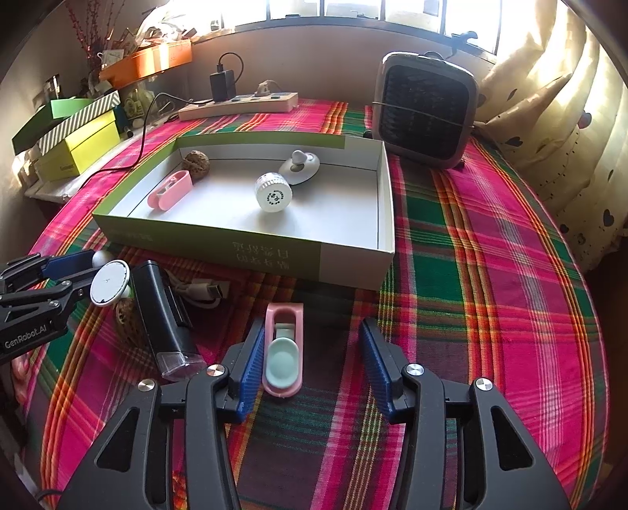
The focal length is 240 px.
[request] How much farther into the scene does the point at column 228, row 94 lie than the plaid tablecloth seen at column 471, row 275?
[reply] 226 millimetres.
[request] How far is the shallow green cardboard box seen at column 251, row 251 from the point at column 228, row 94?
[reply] 432 millimetres.
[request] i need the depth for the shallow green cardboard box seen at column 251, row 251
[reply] 135 millimetres.
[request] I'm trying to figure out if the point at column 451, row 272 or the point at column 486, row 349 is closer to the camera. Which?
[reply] The point at column 486, row 349.
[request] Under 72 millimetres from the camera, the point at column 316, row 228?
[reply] No.
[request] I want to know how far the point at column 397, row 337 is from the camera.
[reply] 124 millimetres.
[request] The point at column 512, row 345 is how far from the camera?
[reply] 114 millimetres.
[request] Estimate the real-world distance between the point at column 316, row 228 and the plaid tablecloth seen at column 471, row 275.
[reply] 121 millimetres.
